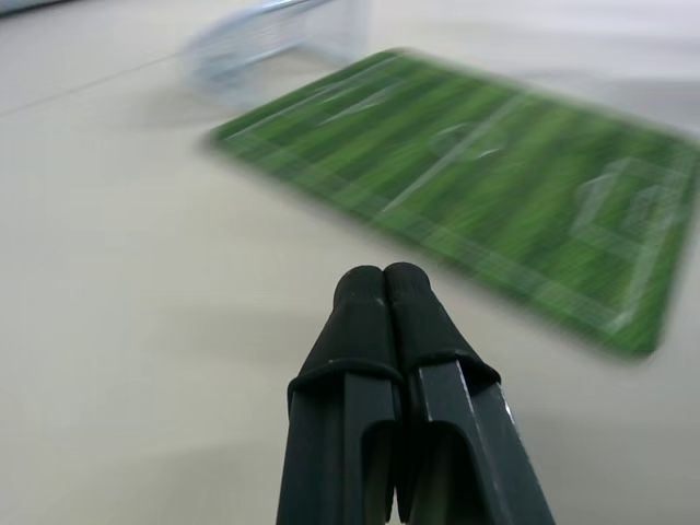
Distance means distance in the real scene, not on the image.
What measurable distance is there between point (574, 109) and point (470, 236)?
16.4cm

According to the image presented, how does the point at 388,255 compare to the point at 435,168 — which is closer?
the point at 388,255

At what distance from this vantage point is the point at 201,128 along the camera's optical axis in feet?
0.897

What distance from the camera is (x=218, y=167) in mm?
246

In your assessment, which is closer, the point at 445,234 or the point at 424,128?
the point at 445,234

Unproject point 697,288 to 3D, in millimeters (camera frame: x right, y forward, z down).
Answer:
(145, 177, 10)

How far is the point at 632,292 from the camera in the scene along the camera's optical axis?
17.5cm

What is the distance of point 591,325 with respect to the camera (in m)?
0.164

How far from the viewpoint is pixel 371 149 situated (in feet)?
0.845

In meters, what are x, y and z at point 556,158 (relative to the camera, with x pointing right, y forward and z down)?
(0.120, 0.250, -0.062)

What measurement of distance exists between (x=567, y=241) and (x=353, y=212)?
0.101 meters

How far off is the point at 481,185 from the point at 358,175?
0.219 feet

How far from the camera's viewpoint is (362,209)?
0.218 meters

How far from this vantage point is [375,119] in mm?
284

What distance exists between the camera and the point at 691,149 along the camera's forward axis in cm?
25.5

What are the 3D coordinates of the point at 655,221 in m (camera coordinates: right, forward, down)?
(0.149, 0.208, -0.021)

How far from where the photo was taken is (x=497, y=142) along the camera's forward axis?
10.35 inches

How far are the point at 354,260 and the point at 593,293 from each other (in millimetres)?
100

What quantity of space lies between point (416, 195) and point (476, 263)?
0.055 metres

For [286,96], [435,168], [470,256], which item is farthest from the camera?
[286,96]

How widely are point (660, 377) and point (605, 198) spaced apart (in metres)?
0.106

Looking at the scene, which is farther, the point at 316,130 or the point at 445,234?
the point at 316,130

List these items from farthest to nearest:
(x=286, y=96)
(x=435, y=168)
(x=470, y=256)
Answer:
(x=286, y=96)
(x=435, y=168)
(x=470, y=256)
